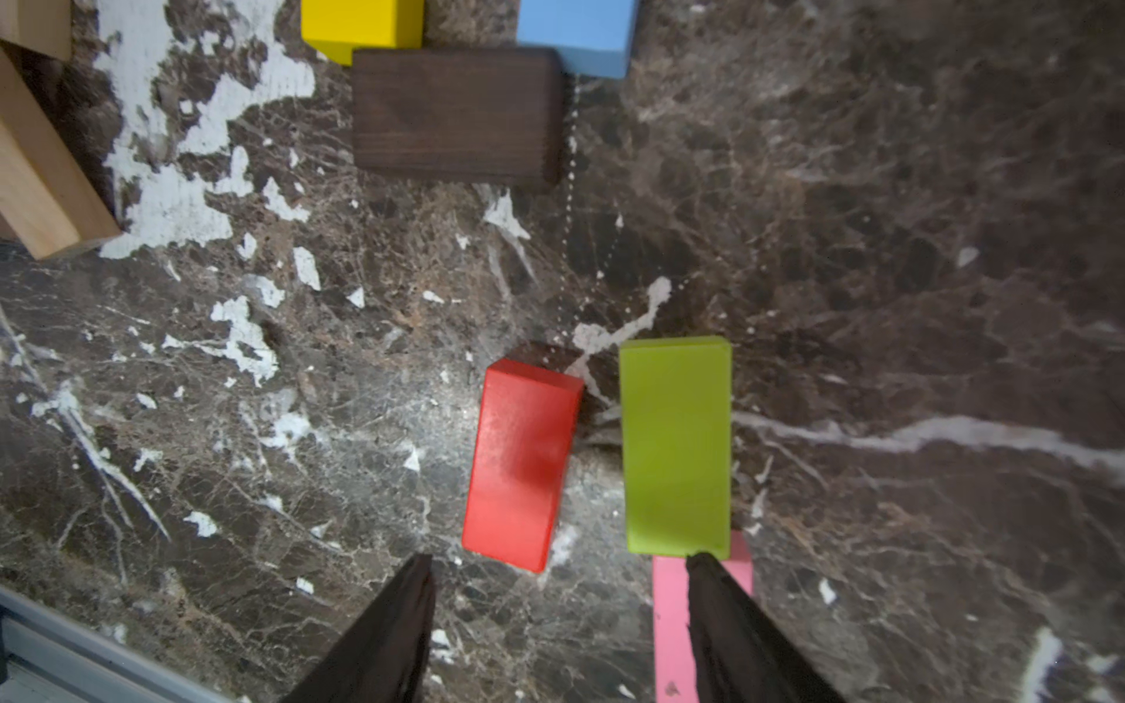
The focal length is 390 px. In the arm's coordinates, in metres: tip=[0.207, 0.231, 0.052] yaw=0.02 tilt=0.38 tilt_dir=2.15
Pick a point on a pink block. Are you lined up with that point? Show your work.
Pink block: pixel (670, 628)
Where the gripper would land: (587, 491)
Offset right in the image ≈ 0.028 m
Offset up in the image ≈ -0.035 m
Image right, in the arm's axes = (cos(yaw), sin(yaw)) = (cos(0.02), sin(0.02)) = (1.000, 0.020)
Image up, in the arm's axes = (-sin(yaw), cos(yaw)) = (-0.020, 1.000)
Move = offset right × image right + offset up × image up = 0.028 × (1.000, 0.020) + (-0.035) × (-0.020, 1.000) = (0.029, -0.034) m
Target = tip + move = (0.207, 0.231) + (0.029, -0.034) = (0.236, 0.197) m
Length of the move = √(0.029² + (-0.034)²) = 0.045 m
Lined up (within 0.02 m)? 0.045 ≥ 0.02, so no
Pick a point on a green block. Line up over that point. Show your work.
Green block: pixel (676, 444)
Where the gripper would land: (587, 491)
Offset right in the image ≈ 0.027 m
Offset up in the image ≈ 0.023 m
Image right, in the arm's axes = (cos(yaw), sin(yaw)) = (cos(0.02), sin(0.02)) = (1.000, 0.020)
Image up, in the arm's axes = (-sin(yaw), cos(yaw)) = (-0.020, 1.000)
Move = offset right × image right + offset up × image up = 0.027 × (1.000, 0.020) + 0.023 × (-0.020, 1.000) = (0.027, 0.024) m
Target = tip + move = (0.207, 0.231) + (0.027, 0.024) = (0.234, 0.255) m
Length of the move = √(0.027² + 0.024²) = 0.036 m
Already lined up (within 0.02 m)? 0.036 ≥ 0.02, so no
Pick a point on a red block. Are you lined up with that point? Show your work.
Red block: pixel (520, 463)
Where the gripper would land: (587, 491)
Offset right in the image ≈ -0.019 m
Offset up in the image ≈ 0.014 m
Image right, in the arm's axes = (cos(yaw), sin(yaw)) = (cos(0.02), sin(0.02)) = (1.000, 0.020)
Image up, in the arm's axes = (-sin(yaw), cos(yaw)) = (-0.020, 1.000)
Move = offset right × image right + offset up × image up = -0.019 × (1.000, 0.020) + 0.014 × (-0.020, 1.000) = (-0.019, 0.014) m
Target = tip + move = (0.207, 0.231) + (-0.019, 0.014) = (0.188, 0.245) m
Length of the move = √((-0.019)² + 0.014²) = 0.024 m
Lined up (within 0.02 m)? 0.024 ≥ 0.02, so no
